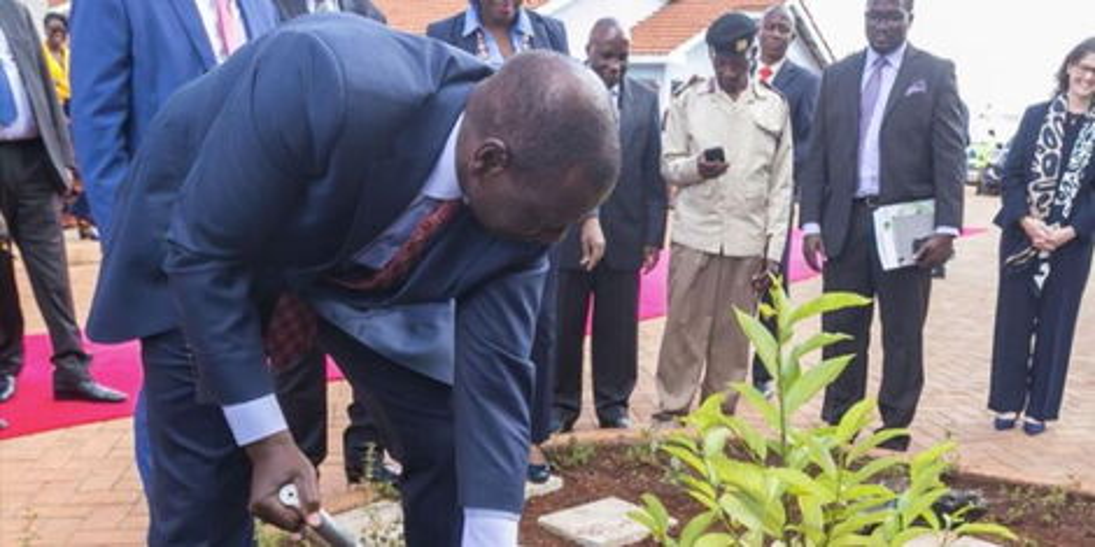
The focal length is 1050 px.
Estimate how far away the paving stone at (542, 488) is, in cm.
362.9
